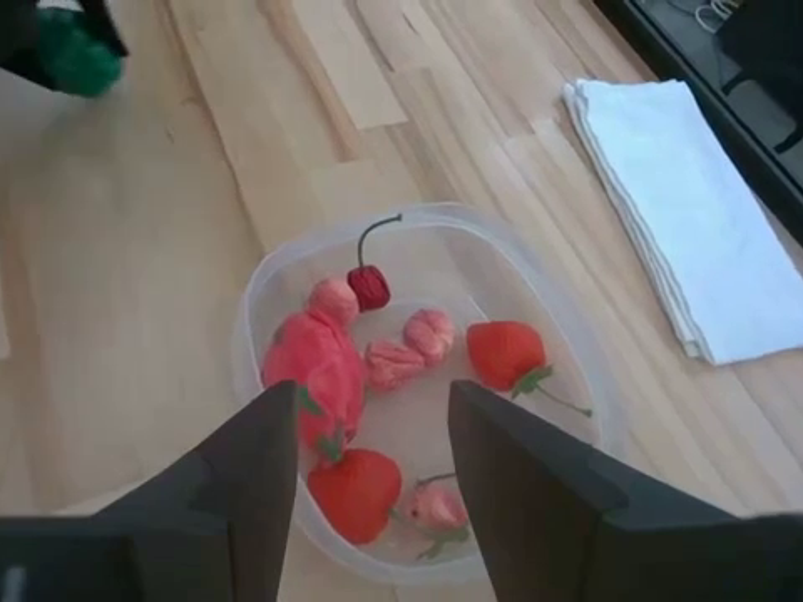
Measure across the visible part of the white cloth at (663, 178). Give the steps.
Actual span ≈ 23.3 cm
Edge pixels: (607, 84), (768, 354)
Span in the image = √((768 - 607)² + (354 - 84)²) = 314 px
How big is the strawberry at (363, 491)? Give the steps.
Actual span ≈ 3.7 cm
Edge pixels: (325, 516), (398, 470)
Span in the image = √((398 - 325)² + (516 - 470)²) = 86 px
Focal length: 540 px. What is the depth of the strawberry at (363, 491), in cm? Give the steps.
Distance = focal length · actual span / span in the image = 540 · 3.7 / 86 = 23.2 cm
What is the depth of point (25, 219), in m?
0.298
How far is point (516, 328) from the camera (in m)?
0.281
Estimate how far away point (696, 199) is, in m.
0.388
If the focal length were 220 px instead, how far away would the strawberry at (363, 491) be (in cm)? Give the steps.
Distance = focal length · actual span / span in the image = 220 · 3.7 / 86 = 9.5 cm
